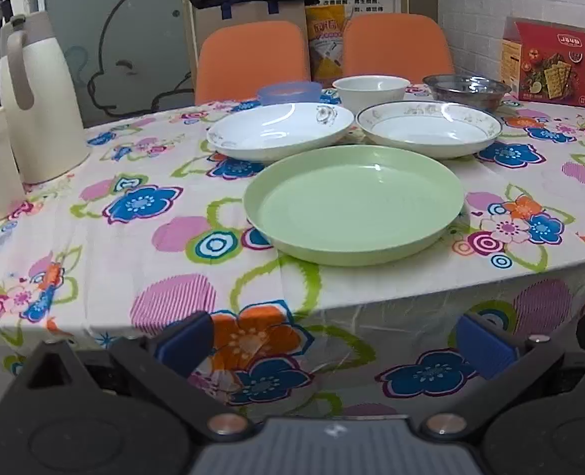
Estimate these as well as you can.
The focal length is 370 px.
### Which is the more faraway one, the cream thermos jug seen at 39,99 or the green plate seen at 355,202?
the cream thermos jug

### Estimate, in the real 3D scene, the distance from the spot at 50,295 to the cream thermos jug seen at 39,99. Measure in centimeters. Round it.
34 cm

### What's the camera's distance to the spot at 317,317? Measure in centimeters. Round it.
22 cm

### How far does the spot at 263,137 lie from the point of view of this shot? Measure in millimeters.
475 mm

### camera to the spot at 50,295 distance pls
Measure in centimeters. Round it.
25 cm

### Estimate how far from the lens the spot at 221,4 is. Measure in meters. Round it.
1.17 m

